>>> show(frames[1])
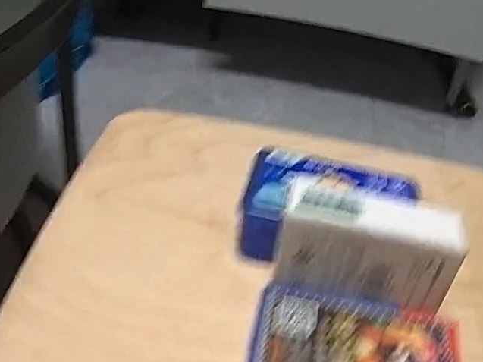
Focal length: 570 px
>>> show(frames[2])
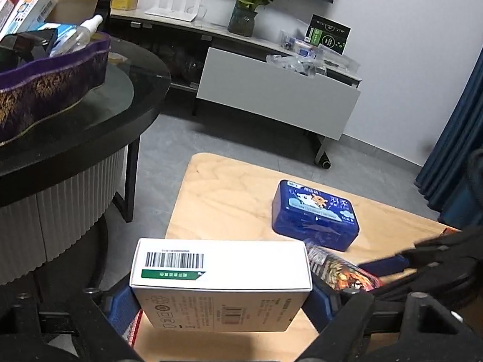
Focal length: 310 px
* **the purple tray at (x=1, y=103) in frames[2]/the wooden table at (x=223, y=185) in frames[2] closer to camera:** the purple tray
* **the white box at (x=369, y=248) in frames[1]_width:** 1.8 in
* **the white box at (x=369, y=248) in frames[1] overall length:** 3.0 in
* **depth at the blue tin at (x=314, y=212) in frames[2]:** 11.7 in
